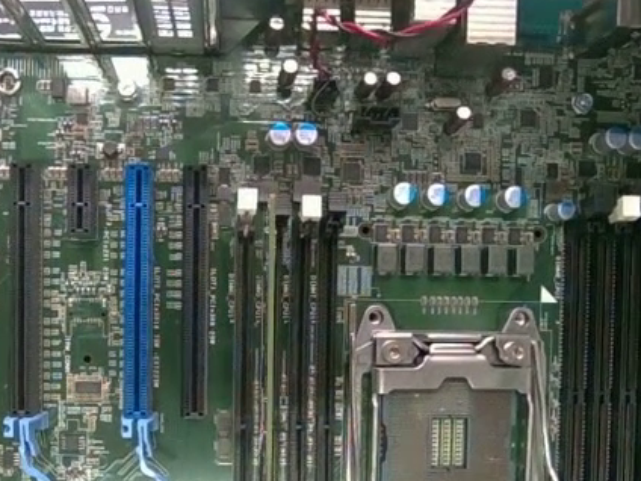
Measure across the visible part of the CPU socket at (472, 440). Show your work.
Physical size ≈ 7.7 cm
Edge pixels: (348, 439), (549, 441)
Apparent size = √((549 - 348)² + (441 - 439)²) = 201 px
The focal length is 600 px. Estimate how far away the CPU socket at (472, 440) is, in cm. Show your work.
Depth = focal length · physical size / apparent size = 600 · 7.7 / 201 = 23.0 cm
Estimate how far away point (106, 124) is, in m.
0.22
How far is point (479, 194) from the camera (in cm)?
21.5
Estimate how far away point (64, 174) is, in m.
0.22
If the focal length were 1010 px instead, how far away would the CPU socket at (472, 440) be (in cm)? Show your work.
Depth = focal length · physical size / apparent size = 1010 · 7.7 / 201 = 38.7 cm
